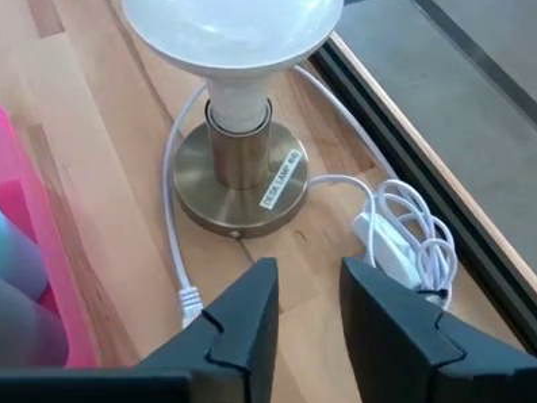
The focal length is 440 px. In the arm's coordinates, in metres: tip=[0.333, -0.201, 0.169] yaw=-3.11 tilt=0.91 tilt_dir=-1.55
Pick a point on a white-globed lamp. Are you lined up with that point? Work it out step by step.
White-globed lamp: pixel (234, 19)
Spot straight below the gripper: (290, 392)
Gap right in the picture ≈ -0.027 m
Gap up in the picture ≈ 0.110 m
Picture right, in the arm's axes = (cos(yaw), sin(yaw)) = (cos(-3.11), sin(-3.11)) = (-1.000, -0.032)
Picture up, in the arm's axes = (-sin(yaw), cos(yaw)) = (0.032, -1.000)
Move = gap right × picture right + gap up × picture up = -0.027 × (-1.000, -0.032) + 0.110 × (0.032, -1.000) = (0.031, -0.109) m
Goal = tip + move = (0.333, -0.201) + (0.031, -0.109) = (0.364, -0.310) m
Distance to move = √(0.031² + (-0.109)²) = 0.113 m
Lined up (within 0.02 m)? 0.113 ≥ 0.02, so no
